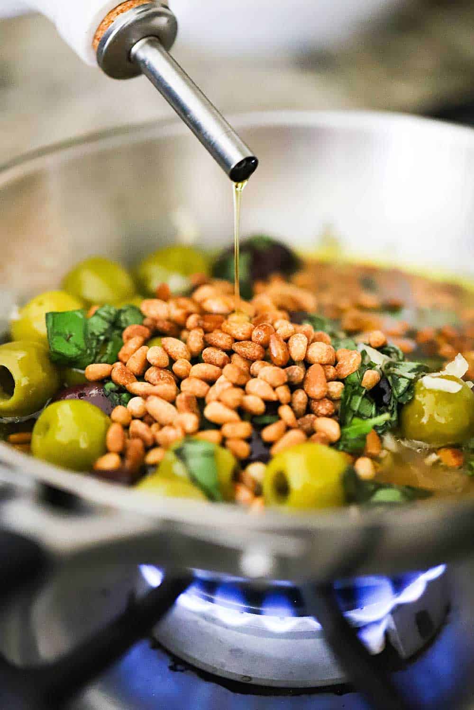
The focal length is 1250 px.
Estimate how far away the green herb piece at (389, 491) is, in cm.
34.2
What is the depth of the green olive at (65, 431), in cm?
35.9
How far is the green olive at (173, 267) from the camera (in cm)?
44.5
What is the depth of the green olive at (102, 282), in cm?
43.1
